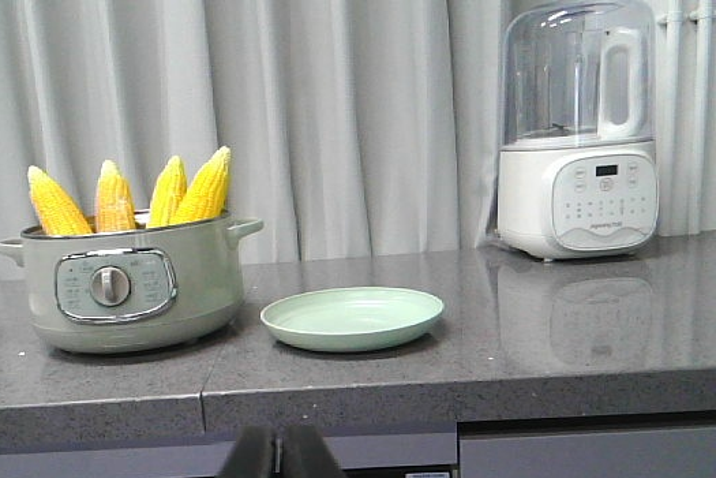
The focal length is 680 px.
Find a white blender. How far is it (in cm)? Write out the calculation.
Pixel: (578, 130)
Edges: (502, 131), (653, 131)
Size in the image = 653 - 502 = 151 px
Physical size ~ 23.2 cm
Depth = focal length * physical size / size in the image = 680 * 23.2 / 151 = 104.5 cm
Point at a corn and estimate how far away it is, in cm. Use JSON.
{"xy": [111, 201], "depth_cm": 85.5}
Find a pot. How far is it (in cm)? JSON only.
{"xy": [123, 286], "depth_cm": 67.9}
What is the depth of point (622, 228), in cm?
98.5
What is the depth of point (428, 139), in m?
1.163
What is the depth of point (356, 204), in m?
1.204
